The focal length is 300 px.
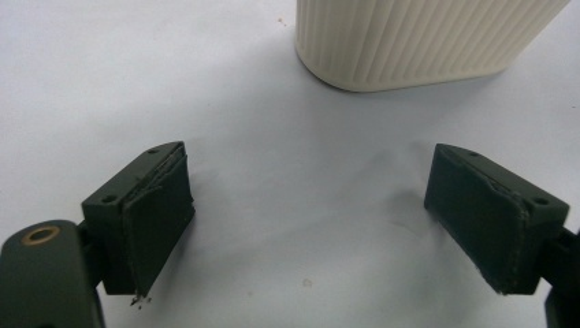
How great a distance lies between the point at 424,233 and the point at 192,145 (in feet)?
0.290

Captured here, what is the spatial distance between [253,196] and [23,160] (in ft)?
0.281

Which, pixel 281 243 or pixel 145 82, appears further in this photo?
pixel 145 82

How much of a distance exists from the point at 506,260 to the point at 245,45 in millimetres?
121

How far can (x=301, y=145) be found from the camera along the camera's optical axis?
0.112 meters

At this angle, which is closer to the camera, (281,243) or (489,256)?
(489,256)

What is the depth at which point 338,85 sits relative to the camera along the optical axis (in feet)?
0.395

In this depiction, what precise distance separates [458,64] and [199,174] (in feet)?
0.359

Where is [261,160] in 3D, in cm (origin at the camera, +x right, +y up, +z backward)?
(-1.0, 0.1, -10.9)

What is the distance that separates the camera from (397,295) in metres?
0.091

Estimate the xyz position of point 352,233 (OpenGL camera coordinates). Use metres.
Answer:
(0.021, -0.023, -0.099)

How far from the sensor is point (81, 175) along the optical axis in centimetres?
10.6

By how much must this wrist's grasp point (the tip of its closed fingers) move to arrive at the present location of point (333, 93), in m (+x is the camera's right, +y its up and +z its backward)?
(0.008, 0.031, -0.011)

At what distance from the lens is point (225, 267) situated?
0.308ft

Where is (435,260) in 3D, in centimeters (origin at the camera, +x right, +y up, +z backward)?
(4.7, -3.1, -9.6)

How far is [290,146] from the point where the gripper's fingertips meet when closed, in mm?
13

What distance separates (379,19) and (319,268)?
8.1 cm

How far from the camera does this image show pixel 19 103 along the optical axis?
0.388ft

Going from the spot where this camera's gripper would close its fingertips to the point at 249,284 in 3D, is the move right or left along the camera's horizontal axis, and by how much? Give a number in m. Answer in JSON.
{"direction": "left", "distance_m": 0.022}

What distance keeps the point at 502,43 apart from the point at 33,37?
0.197 metres

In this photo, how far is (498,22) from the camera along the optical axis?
102 millimetres

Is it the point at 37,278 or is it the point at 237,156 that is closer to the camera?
the point at 37,278

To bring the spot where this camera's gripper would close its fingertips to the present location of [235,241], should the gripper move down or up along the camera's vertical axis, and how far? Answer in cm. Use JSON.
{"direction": "down", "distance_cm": 2.3}

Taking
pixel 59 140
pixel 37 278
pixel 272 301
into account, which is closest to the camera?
pixel 37 278

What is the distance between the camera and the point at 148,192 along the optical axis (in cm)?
7.0

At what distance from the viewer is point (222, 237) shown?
9.8 cm

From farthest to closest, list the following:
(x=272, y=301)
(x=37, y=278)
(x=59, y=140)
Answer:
(x=59, y=140), (x=272, y=301), (x=37, y=278)
